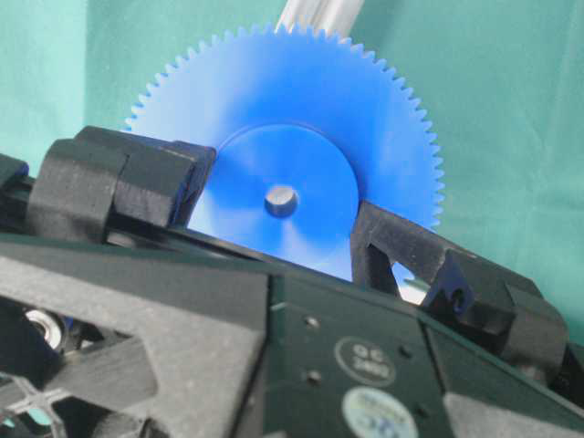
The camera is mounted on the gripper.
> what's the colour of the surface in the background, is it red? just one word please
green
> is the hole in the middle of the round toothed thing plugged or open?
it looks open
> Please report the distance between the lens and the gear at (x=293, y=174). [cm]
17.4 cm.
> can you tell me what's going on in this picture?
a black robot gripper is seen up close, with its two fingers on either side of a round blue toothed wheel. the wheel is over a green surface, and some shiny metal bars show at the top edge.
